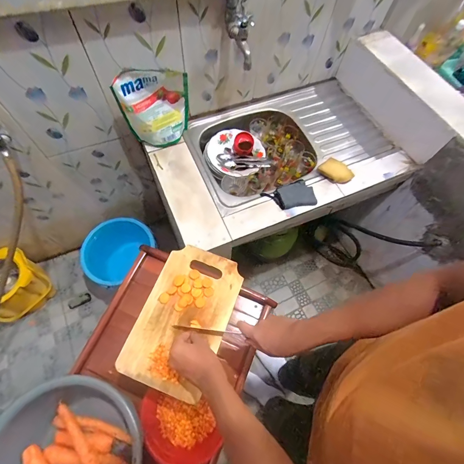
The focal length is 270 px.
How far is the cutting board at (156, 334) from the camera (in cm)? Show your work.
Opposite edges: (207, 251), (155, 389)
Real size ≈ 31.7 cm
Size in pixels = √((207 - 155)² + (389 - 251)²) = 147 px
Depth = focal length · real size / size in pixels = 270 · 31.7 / 147 = 58.2 cm
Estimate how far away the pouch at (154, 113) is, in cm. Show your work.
Opposite edges: (109, 87), (187, 87)
Real size ≈ 23.0 cm
Size in pixels = 187 - 109 = 78 px
Depth = focal length · real size / size in pixels = 270 · 23.0 / 78 = 79.6 cm
